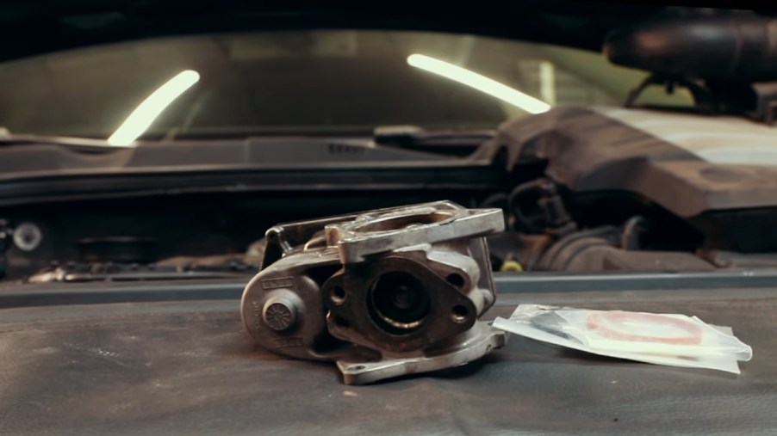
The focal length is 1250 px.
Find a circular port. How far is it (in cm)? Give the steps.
Pixel: (399, 303)
Endpoints: (382, 275), (415, 329)
Size in pixels = √((415 − 382)² + (329 − 275)²) = 63 px
Actual size ≈ 3.3 cm
Distance from the camera = focal length × actual size ÷ size in pixels = 1250 × 3.3 ÷ 63 = 65.5 cm
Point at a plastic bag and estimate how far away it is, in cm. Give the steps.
Pixel: (630, 335)
Endpoints: (499, 317), (752, 353)
Size in pixels = √((752 − 499)² + (353 − 317)²) = 256 px
Actual size ≈ 14.2 cm
Distance from the camera = focal length × actual size ÷ size in pixels = 1250 × 14.2 ÷ 256 = 69.3 cm
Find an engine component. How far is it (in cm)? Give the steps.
Pixel: (378, 289)
Endpoints: (241, 304), (489, 279)
Size in pixels = √((489 − 241)² + (304 − 279)²) = 249 px
Actual size ≈ 13.0 cm
Distance from the camera = focal length × actual size ÷ size in pixels = 1250 × 13.0 ÷ 249 = 65.3 cm
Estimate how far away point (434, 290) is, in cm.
64.1
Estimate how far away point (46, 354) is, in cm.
68.5
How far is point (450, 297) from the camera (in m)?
0.64
